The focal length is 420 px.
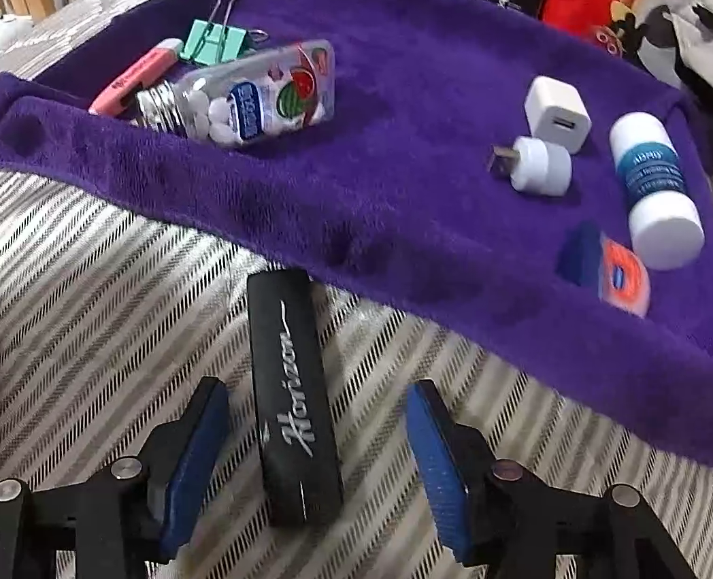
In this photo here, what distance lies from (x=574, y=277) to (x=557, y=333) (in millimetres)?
33

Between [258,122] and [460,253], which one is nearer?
[460,253]

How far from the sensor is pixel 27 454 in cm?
9.9

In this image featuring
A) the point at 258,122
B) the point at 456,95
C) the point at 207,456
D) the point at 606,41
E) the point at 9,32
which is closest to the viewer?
the point at 207,456

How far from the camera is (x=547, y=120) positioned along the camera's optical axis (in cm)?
17.5

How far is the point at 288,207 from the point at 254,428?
67 millimetres

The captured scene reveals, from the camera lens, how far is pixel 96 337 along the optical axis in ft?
0.408

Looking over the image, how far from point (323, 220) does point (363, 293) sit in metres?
0.031

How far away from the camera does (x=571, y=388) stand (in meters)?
0.124

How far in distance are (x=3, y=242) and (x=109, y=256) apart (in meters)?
0.064

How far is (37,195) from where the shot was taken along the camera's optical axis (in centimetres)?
15.3

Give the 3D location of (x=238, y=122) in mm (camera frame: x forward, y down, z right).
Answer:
(149, -65, -45)

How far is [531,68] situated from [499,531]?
0.256 meters

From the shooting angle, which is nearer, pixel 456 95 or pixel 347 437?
pixel 347 437

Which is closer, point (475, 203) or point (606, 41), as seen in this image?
point (475, 203)

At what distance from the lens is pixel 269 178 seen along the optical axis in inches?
4.62

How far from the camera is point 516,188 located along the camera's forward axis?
16.6cm

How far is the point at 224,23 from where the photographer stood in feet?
0.736

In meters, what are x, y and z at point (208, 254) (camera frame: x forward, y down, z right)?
(0.146, -0.013, -0.054)

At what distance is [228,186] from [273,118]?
5.2cm

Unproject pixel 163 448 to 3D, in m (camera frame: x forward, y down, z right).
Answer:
(0.079, 0.035, -0.041)

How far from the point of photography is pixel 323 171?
0.165 m

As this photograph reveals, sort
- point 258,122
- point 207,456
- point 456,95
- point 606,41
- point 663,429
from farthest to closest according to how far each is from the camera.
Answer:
point 606,41
point 456,95
point 258,122
point 663,429
point 207,456
